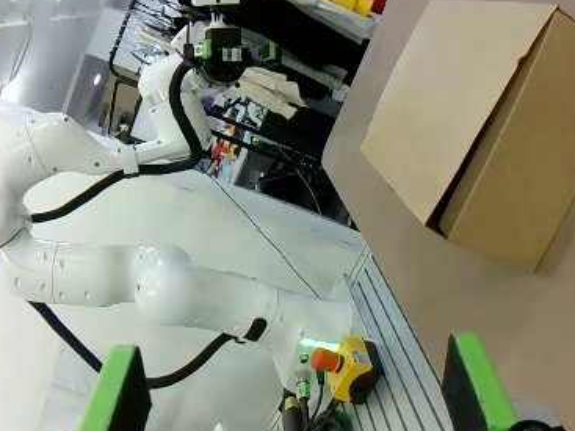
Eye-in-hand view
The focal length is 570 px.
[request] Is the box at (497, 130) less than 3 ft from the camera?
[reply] Yes
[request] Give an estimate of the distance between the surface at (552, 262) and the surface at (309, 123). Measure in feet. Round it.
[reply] 7 ft
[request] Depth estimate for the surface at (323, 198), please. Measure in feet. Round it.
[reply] 12 ft
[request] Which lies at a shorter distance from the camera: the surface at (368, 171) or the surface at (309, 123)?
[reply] The surface at (368, 171)
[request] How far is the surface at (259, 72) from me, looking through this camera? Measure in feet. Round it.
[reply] 7 ft
